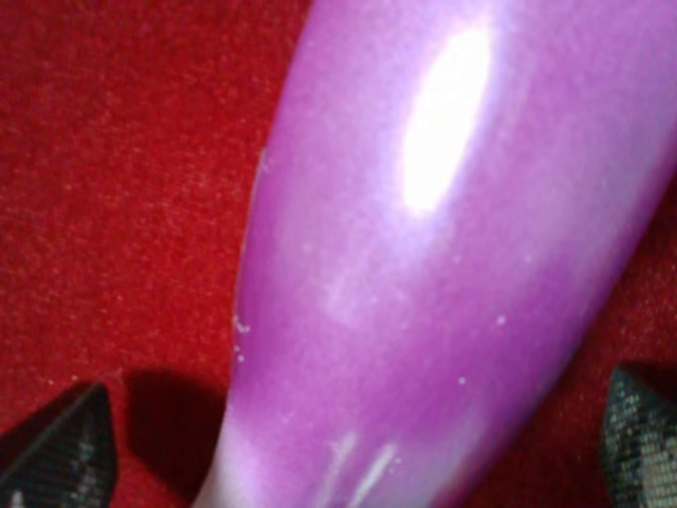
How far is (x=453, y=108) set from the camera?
0.07 meters

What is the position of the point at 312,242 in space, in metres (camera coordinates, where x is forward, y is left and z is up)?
(0.076, 0.003, 0.001)

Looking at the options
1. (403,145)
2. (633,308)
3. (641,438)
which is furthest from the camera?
(633,308)

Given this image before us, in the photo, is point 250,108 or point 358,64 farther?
point 250,108

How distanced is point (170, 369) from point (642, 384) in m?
0.09

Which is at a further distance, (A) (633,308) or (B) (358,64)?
(A) (633,308)

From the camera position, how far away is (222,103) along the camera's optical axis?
4.51 inches

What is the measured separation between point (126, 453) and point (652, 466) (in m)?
0.10

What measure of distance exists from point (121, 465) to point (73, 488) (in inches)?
1.65

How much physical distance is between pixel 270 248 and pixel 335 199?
0.039ft

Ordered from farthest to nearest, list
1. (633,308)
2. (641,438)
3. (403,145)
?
(633,308) > (641,438) > (403,145)

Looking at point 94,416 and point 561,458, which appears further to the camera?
point 561,458

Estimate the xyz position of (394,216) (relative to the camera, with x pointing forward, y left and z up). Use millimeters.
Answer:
(71, -6, 4)

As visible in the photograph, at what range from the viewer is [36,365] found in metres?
0.13

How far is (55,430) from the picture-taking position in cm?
9.3

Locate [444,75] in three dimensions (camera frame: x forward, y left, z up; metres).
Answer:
(0.067, -0.011, 0.019)

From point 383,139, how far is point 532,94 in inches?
0.63

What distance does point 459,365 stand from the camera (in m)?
0.07

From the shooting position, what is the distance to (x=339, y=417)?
0.08 meters

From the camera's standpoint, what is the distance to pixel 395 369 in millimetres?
76

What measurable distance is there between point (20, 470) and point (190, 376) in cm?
4.8

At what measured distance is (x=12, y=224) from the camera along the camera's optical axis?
0.12 m

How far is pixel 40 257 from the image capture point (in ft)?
0.41
